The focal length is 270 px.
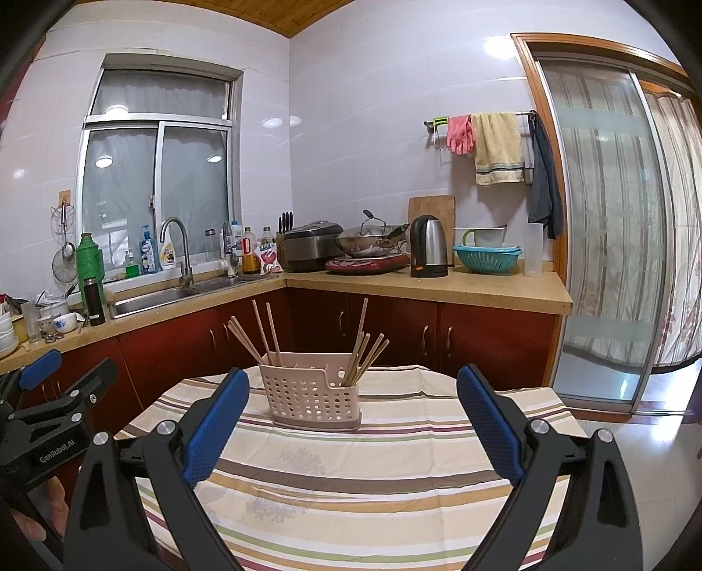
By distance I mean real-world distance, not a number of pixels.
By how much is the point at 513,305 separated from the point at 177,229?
164.6cm

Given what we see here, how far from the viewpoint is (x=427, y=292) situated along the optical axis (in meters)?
0.803

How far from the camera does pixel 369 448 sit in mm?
429

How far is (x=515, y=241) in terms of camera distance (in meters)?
1.066

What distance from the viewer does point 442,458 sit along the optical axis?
0.379 metres

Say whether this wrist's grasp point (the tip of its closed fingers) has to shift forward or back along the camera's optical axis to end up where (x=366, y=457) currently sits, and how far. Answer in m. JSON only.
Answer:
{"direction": "forward", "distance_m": 0.276}

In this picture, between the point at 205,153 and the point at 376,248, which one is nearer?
the point at 376,248

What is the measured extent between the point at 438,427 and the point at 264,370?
0.350 meters

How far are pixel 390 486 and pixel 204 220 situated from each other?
1738 mm

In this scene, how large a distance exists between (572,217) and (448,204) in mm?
647

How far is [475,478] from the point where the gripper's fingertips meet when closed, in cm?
36.8

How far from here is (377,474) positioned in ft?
1.196

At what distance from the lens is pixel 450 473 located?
34.1 cm

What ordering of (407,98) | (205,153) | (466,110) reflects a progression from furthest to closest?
(205,153) → (407,98) → (466,110)

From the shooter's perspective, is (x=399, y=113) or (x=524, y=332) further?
(x=399, y=113)

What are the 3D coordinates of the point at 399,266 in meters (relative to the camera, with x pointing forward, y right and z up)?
(1.207, 0.218, 0.139)

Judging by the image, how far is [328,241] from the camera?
1328mm

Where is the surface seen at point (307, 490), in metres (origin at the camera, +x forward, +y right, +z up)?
(0.336, -0.069, -0.301)

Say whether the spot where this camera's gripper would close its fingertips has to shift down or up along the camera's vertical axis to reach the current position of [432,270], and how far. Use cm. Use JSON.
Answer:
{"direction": "up", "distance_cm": 13.3}

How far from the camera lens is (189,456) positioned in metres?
0.060

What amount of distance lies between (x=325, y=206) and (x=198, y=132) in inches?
41.91

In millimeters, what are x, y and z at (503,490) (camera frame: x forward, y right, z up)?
(279, 229, -294)

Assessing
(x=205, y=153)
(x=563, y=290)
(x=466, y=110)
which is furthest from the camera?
(x=205, y=153)

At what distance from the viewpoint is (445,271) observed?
3.215 feet

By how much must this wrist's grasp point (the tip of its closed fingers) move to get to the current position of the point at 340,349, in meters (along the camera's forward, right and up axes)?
(0.974, -0.050, -0.180)

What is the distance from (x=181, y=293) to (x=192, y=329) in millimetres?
285

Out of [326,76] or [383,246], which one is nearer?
[383,246]
